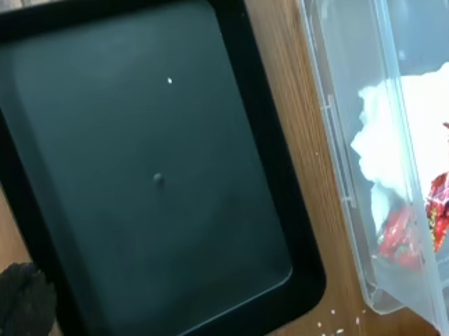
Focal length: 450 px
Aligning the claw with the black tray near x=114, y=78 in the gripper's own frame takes 10.9 cm to the left and 3.8 cm down.
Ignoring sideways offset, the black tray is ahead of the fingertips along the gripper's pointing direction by 23.6 cm.
